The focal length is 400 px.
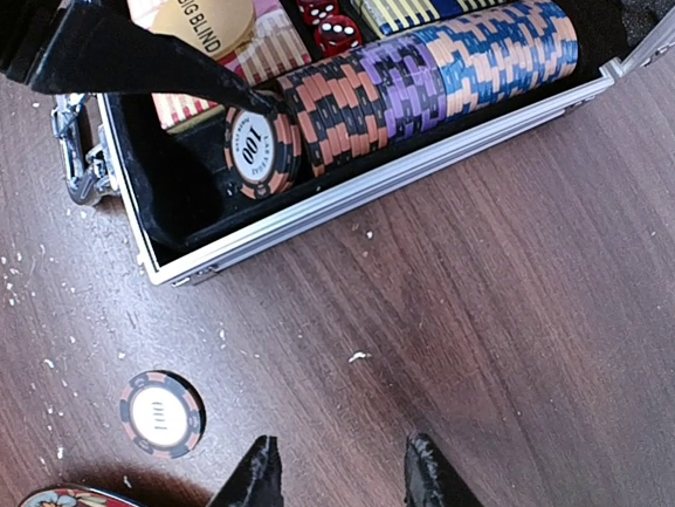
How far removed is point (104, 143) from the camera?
132 mm

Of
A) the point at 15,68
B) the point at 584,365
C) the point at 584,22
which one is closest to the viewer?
the point at 15,68

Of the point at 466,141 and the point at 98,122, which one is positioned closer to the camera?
the point at 466,141

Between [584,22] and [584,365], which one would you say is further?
[584,365]

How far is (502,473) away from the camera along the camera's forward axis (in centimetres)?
14.8

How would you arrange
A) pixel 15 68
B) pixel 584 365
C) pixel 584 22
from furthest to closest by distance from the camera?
pixel 584 365, pixel 584 22, pixel 15 68

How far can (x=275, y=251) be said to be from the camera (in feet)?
0.525

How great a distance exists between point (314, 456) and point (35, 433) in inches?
5.81

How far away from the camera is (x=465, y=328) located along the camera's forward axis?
0.156m

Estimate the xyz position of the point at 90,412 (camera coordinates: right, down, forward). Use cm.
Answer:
(-11.6, 7.6, 15.2)

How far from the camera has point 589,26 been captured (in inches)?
5.03

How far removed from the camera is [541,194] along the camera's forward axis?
16.2cm

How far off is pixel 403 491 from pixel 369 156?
13.8 cm

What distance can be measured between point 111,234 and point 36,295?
5.6 centimetres

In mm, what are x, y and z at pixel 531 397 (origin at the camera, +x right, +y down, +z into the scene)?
(85, 63, 152)

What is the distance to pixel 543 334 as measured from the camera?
0.509 feet

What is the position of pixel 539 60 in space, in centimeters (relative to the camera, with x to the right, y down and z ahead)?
(7.9, -7.4, 12.7)

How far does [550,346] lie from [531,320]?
1.6cm

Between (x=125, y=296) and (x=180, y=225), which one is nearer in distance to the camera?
(x=180, y=225)

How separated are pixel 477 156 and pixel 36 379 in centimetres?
23.9

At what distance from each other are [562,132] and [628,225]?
5.7 cm

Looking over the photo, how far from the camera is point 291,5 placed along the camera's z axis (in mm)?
157

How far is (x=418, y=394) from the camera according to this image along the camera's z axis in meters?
0.153
